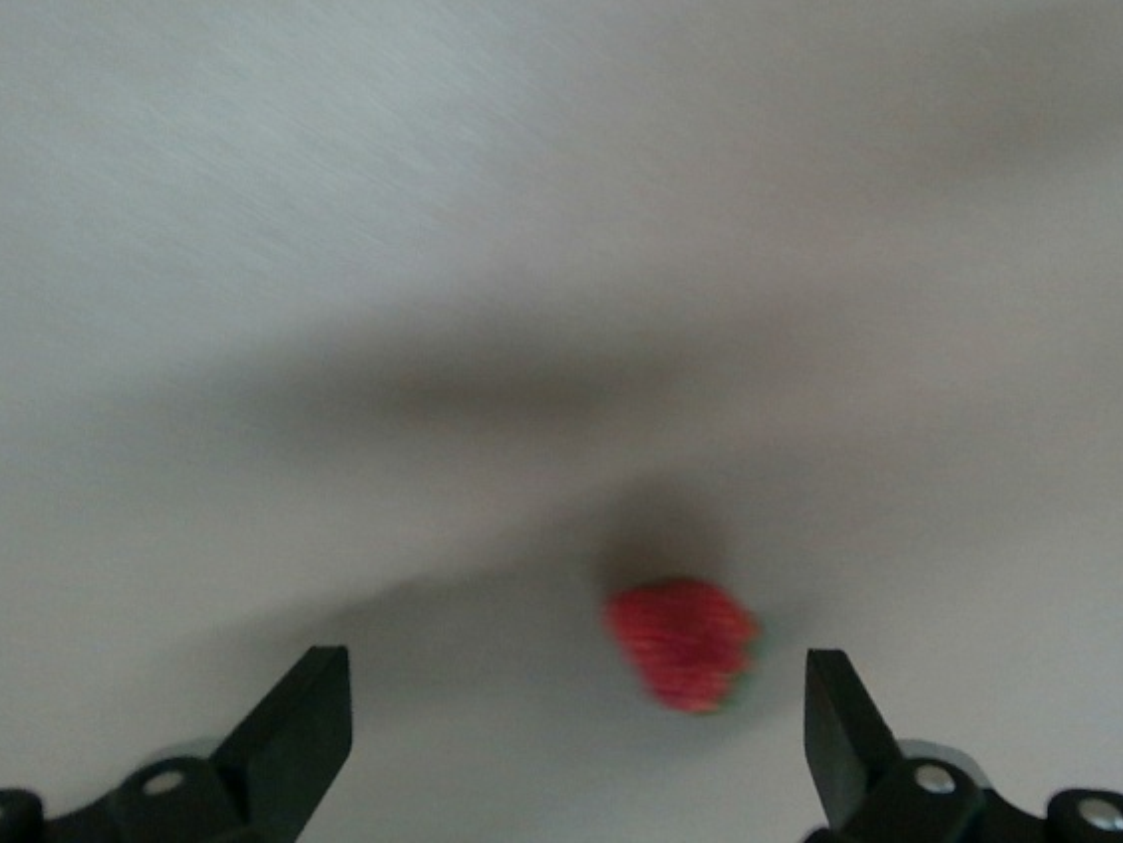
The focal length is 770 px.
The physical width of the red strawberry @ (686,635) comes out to 2.9 centimeters.
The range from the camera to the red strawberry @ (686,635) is 18.8 centimeters.
